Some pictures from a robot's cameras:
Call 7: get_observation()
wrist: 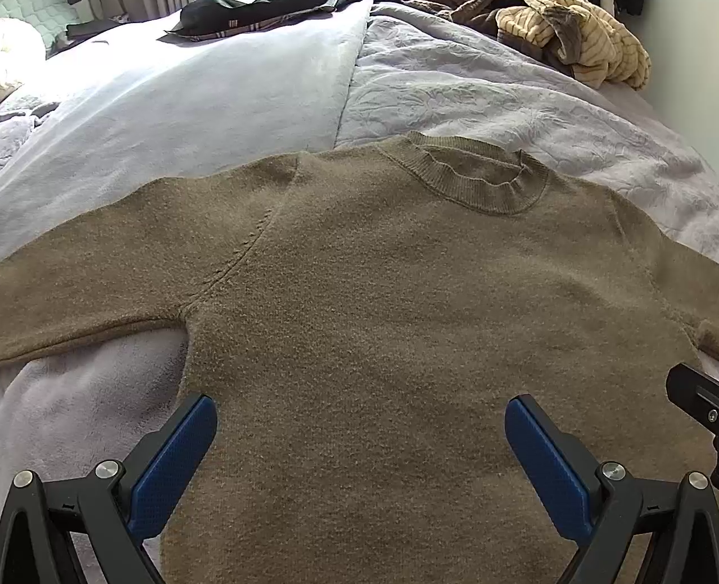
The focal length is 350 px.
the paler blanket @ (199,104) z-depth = 13.7 in
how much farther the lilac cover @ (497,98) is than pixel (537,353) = 6.4 in
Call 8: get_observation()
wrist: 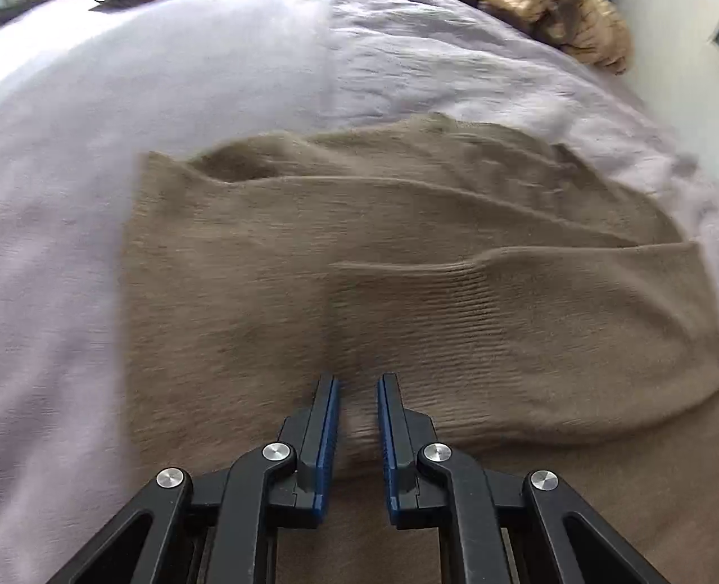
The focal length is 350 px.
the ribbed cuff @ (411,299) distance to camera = 5.5 in
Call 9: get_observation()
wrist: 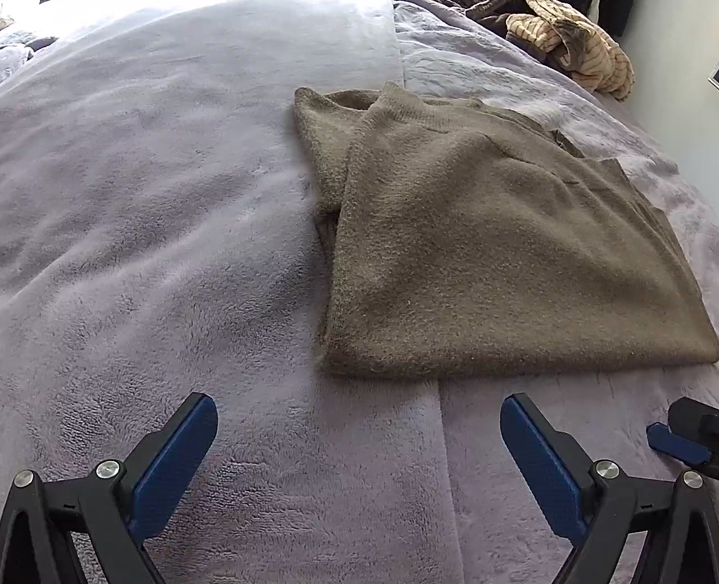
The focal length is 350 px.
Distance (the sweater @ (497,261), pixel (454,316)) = 2.2 in
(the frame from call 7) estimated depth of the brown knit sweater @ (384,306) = 8.7 in
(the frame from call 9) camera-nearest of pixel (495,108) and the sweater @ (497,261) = The sweater @ (497,261)
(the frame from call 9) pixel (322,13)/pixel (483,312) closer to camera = Pixel (483,312)
